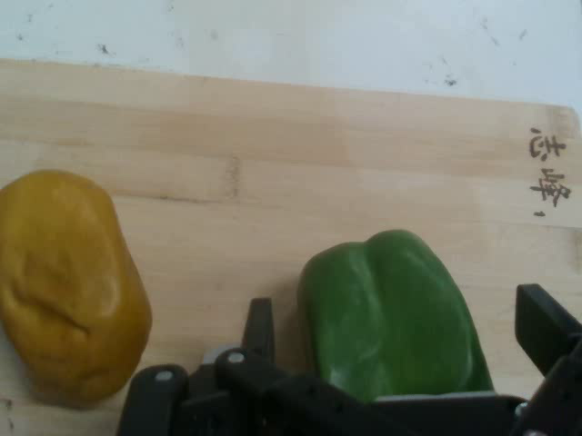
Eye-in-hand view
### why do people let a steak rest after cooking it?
resting helps the meat hold on to its juices when you cut it.

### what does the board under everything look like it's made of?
it looks like it's made of wood or bamboo.

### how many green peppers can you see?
there's just one green pepper.

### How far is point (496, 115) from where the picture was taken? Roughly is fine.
about 31 centimetres

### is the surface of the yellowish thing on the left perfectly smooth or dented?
it's dented, with a crease on its lower part.

